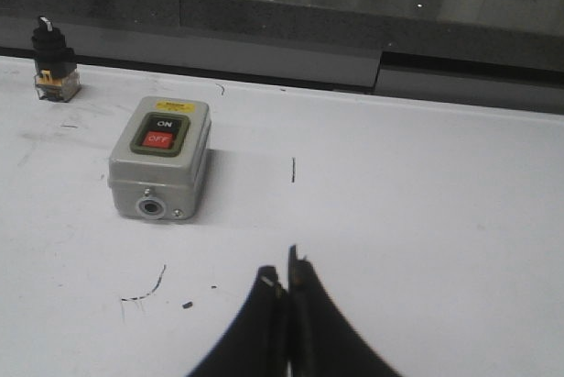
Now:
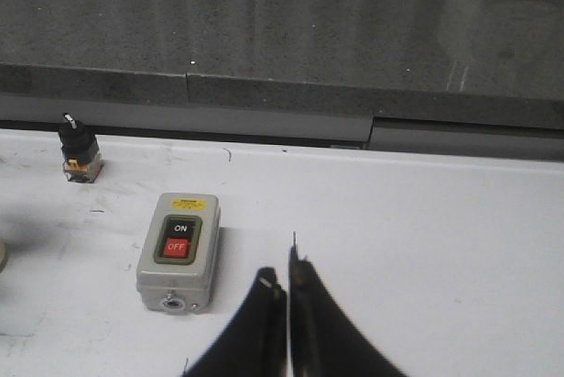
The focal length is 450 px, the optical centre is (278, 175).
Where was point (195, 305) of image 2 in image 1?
[178, 211]
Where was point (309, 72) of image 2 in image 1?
out of view
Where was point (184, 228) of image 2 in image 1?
[169, 124]
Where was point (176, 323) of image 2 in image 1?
[153, 231]
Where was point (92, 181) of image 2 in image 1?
[66, 100]
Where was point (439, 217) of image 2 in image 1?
[453, 154]
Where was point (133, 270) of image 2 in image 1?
[106, 180]
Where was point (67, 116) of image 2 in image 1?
[43, 18]
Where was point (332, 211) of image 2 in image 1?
[336, 143]
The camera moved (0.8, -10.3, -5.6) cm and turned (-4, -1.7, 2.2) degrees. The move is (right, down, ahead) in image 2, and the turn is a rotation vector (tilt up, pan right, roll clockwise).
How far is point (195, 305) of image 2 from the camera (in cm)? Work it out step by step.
Match in image 1: (178, 211)
Lens distortion: small
Without the rotation = (178, 211) rotated by (4, 1.7, -2.2) degrees = (193, 183)
Parallax in y = 183 - 305 = -122 px
Pixels from centre = 183 - 175 = 8 px
Depth = (focal length · move down - pixels from centre · move ahead) / parallax = (450 · (-10.3) - 8 · (-5.6)) / (-122) = (-4635 - (-44.8)) / (-122) = -4590.2 / (-122) = 37.6 cm
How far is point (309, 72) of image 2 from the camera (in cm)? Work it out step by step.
Match in image 1: out of view, so can't triangulate
Depth ≈ 52.6 cm
